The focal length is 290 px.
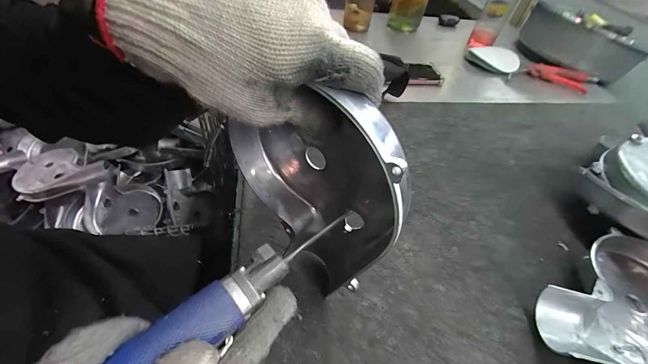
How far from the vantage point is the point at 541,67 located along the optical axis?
68.8cm

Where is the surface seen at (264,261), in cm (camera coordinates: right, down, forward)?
(-3.9, 5.2, 18.6)

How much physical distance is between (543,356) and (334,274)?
0.207 meters

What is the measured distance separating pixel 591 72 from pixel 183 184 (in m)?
1.028

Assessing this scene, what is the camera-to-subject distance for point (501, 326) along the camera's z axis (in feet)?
0.926

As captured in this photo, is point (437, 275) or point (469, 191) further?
point (469, 191)

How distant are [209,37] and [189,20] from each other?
0.012 meters

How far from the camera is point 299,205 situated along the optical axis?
0.258 m

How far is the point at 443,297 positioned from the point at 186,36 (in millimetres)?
309

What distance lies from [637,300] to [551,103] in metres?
0.437

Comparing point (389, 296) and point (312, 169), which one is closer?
point (312, 169)

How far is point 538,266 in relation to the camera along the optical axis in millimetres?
334

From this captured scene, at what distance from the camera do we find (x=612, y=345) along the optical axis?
0.892 feet

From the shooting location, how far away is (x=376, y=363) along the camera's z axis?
0.249 metres

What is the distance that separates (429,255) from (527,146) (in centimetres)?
31.1

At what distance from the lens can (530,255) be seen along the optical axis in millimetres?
342

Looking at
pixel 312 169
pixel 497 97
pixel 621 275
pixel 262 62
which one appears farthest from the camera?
pixel 497 97

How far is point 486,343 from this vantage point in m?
0.270

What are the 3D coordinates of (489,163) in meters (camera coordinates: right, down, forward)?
(0.258, -0.029, 0.446)

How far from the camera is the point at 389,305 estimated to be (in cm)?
28.4

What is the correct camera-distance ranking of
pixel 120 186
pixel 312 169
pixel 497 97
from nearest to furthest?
pixel 312 169
pixel 497 97
pixel 120 186

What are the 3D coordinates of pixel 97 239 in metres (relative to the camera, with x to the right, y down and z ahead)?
(-0.312, 0.079, 0.394)
